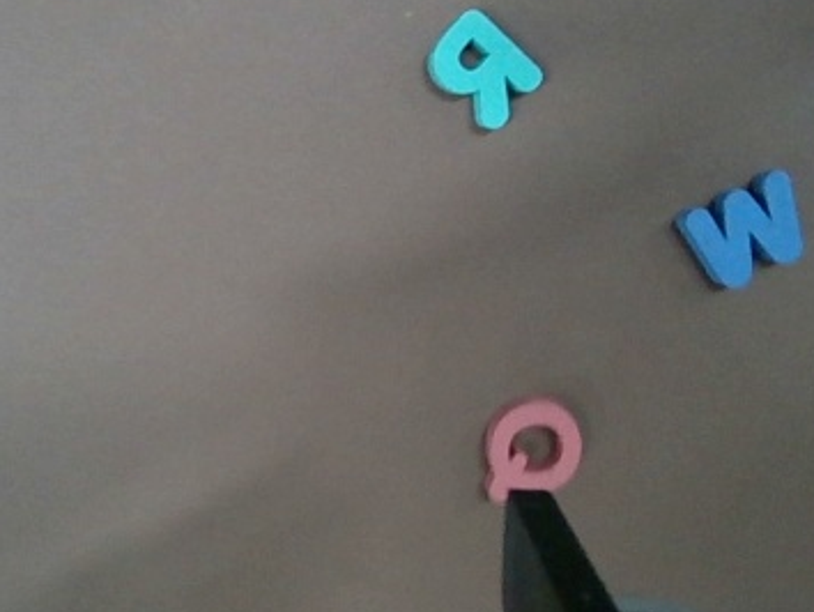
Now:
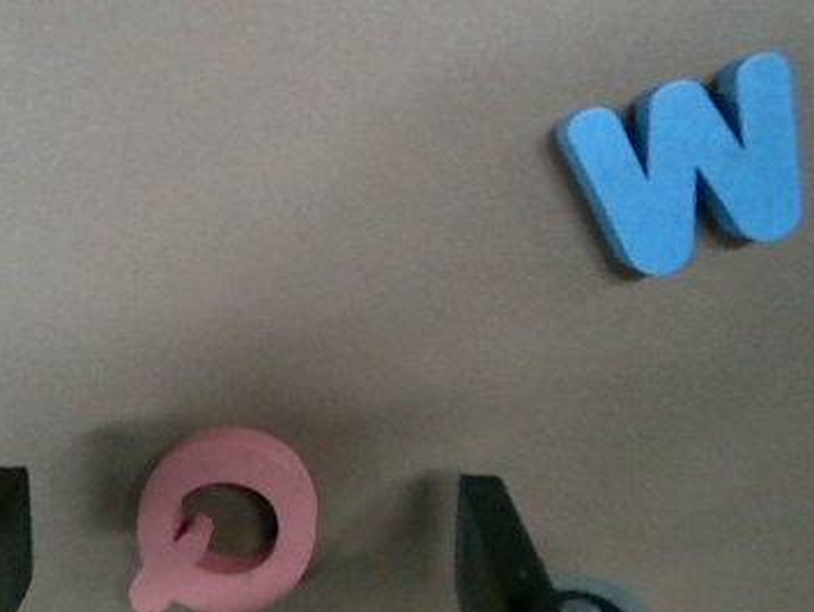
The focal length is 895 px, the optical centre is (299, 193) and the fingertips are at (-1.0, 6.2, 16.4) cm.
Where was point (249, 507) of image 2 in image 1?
[543, 436]
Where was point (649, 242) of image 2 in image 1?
[729, 270]
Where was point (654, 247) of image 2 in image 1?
[731, 272]
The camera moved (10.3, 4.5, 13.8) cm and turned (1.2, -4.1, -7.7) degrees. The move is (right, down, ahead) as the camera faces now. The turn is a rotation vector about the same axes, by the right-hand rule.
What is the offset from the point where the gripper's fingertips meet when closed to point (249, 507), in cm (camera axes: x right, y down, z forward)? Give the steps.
Match in image 1: (543, 436)
Lens distortion: small
Without the rotation = (543, 436) rotated by (-1.2, 4.1, 7.7) degrees = (578, 497)
Parallax in x = 578 - 249 = 329 px
Pixels from centre = 578 - 299 = 279 px
Depth = (focal length · move right - pixels from centre · move ahead) / parallax = (895 · 10.3 - 279 · 13.8) / 329 = (9218.5 - 3850.2) / 329 = 5368.3 / 329 = 16.3 cm
Right of the camera = (x - centre x) · depth / focal length = (249 - 299) · 16.3 / 895 = -0.9 cm
Down from the camera = (y - centre y) · depth / focal length = (507 - 193) · 16.3 / 895 = 5.7 cm
From the fingertips = (right, down, depth) - fingertips = (-0.9, 5.7, 16.3) - (-1.0, 6.2, 16.4) = (0.1, -0.5, -0.1) cm
Between the fingers? yes
